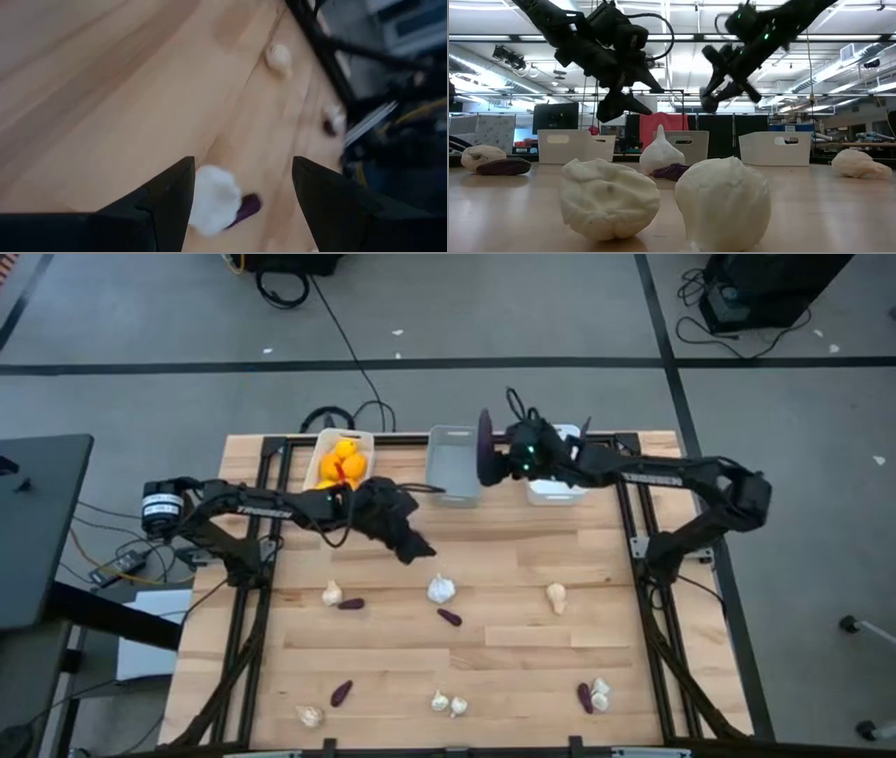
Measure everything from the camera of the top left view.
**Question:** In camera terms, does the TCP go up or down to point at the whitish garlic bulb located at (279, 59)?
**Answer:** up

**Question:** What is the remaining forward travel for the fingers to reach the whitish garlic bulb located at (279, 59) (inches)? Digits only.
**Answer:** 11.0

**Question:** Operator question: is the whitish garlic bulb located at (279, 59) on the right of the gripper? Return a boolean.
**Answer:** true

